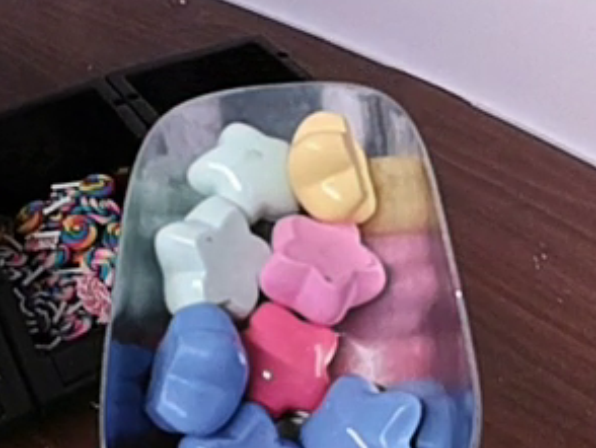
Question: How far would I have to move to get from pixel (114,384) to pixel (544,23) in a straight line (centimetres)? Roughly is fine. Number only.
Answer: 53

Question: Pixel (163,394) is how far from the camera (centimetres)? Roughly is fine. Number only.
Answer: 11

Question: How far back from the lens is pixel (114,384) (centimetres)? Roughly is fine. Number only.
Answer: 10

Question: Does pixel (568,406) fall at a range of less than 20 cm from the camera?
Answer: nope

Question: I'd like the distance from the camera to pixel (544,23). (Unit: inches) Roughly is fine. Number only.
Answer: 21

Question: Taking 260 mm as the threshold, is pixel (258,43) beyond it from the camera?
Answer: yep

